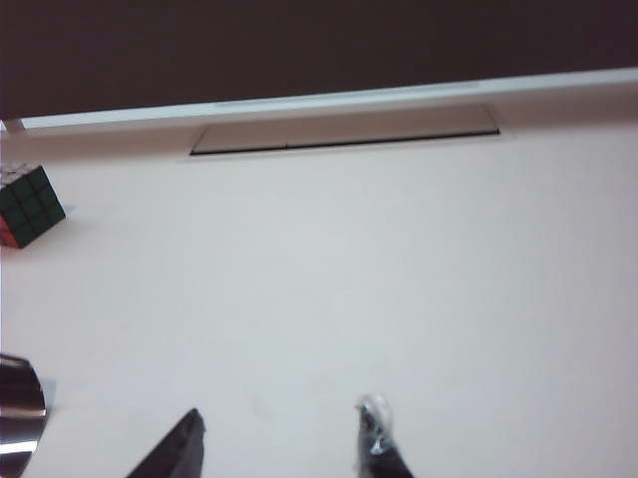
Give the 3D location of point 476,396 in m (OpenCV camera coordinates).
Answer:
(0.083, 0.088, 0.251)

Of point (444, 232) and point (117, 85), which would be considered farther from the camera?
point (117, 85)

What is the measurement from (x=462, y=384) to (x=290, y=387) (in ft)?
0.32

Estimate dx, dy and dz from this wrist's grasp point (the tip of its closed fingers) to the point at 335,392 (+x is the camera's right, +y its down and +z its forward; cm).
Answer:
(1.5, 5.2, 16.6)

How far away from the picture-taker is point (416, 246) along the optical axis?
367mm

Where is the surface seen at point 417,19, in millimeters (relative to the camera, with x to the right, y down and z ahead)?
(114, -268, 560)

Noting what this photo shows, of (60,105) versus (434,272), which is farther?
(60,105)

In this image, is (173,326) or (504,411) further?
(173,326)

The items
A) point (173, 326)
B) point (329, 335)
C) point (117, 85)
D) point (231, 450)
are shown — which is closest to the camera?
point (231, 450)

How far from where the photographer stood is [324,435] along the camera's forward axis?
0.24m

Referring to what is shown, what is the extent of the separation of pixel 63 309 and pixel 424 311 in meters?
0.27

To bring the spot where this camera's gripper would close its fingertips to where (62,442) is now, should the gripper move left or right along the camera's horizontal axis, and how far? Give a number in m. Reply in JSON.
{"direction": "left", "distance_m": 0.137}

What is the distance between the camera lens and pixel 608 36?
1.836 ft

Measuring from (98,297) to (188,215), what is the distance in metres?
0.12

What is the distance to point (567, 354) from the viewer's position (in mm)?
268

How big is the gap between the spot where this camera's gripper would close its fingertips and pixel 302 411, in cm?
16.9

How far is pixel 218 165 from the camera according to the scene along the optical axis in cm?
53.0

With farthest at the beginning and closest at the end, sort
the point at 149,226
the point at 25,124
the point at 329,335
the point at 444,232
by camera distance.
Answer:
the point at 25,124, the point at 149,226, the point at 444,232, the point at 329,335

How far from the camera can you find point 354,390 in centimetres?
26.2

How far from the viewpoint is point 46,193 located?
1.449 ft

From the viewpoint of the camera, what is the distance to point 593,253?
338 millimetres

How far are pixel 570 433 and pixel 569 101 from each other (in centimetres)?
47.8

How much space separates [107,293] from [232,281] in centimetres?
9.9

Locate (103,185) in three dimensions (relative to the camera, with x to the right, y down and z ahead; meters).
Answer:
(-0.251, -0.059, 0.516)

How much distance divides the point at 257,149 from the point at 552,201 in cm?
33.2

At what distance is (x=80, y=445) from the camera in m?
0.25

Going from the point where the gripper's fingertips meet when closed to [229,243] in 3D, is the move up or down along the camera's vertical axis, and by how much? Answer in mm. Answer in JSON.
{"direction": "up", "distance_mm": 32}
